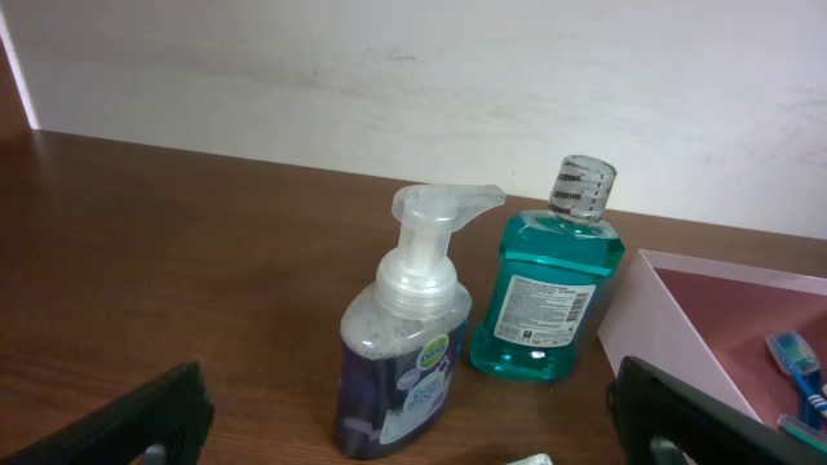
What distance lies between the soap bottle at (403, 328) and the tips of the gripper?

~4.4 inches

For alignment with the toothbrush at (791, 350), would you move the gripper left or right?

right

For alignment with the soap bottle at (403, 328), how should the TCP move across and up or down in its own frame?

0.2 inches left, 2.3 inches down

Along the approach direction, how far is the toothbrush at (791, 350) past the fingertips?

~7.9 inches

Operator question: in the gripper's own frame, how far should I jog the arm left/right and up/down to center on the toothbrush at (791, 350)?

12.5 inches right, 6.6 inches down

